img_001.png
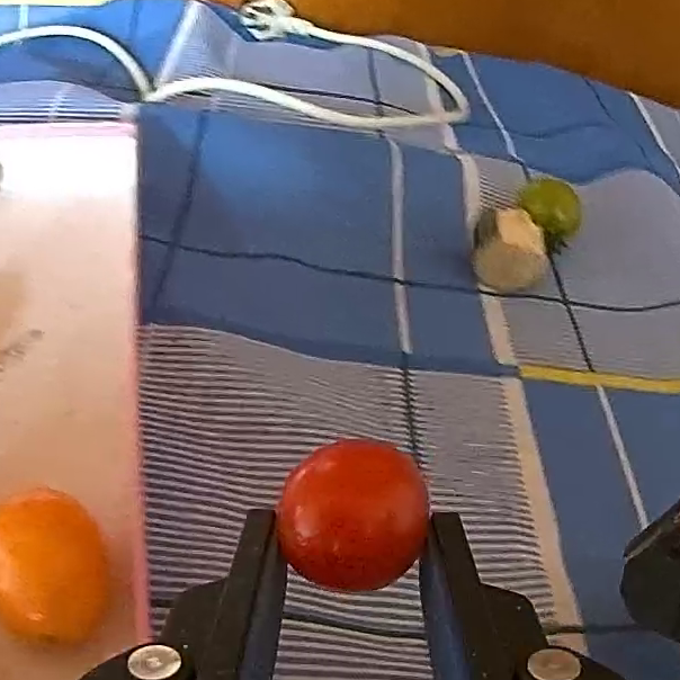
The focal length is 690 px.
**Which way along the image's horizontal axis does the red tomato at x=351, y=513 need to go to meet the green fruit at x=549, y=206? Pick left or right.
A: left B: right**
B

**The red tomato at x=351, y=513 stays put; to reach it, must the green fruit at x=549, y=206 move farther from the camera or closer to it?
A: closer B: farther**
A

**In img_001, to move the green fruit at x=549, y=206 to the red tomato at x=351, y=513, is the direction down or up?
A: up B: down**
B

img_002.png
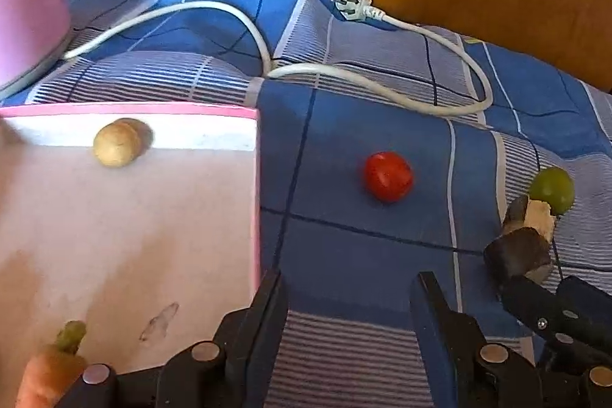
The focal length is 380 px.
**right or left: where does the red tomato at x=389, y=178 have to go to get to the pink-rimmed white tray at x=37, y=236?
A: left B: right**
A

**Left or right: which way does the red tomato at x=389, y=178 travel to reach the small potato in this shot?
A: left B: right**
A

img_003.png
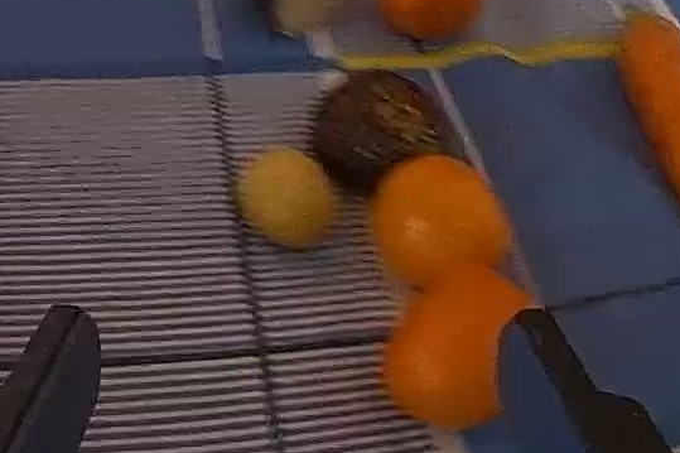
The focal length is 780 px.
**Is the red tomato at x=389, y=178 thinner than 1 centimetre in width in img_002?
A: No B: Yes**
A

